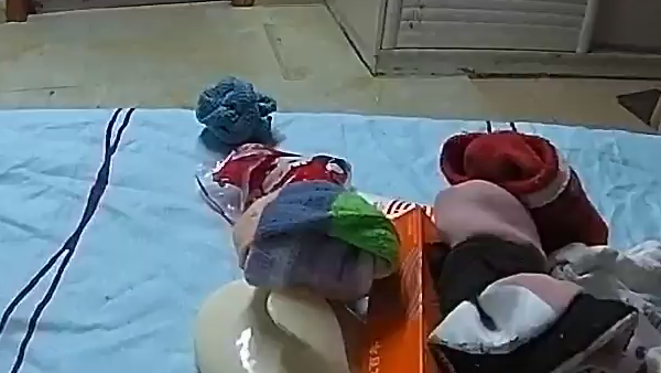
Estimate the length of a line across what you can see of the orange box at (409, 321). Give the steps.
Real size ≈ 2.9 cm
Edges: (357, 328), (439, 318)
Size in pixels = √((439 - 357)² + (328 - 318)²) = 83 px
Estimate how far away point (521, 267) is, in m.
0.208
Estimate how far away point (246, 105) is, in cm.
33.9
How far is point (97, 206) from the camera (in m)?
0.309
